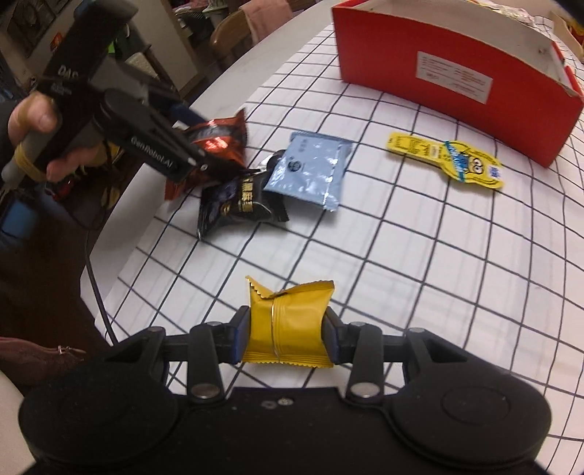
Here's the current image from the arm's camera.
Give an estimate of the distance between point (337, 26) and point (106, 377). [inches] Roughly is fine. Digits only.
13
Point (446, 69) to point (286, 61), how far? [inches] Roughly is fine. Digits only.
10
what depth is point (287, 258) at
[inches] Roughly is fine. Digits only.
8
I'd like to know how much farther point (337, 26) is than point (106, 377) from where the camera is. [inches] Roughly is fine. Digits only.
7
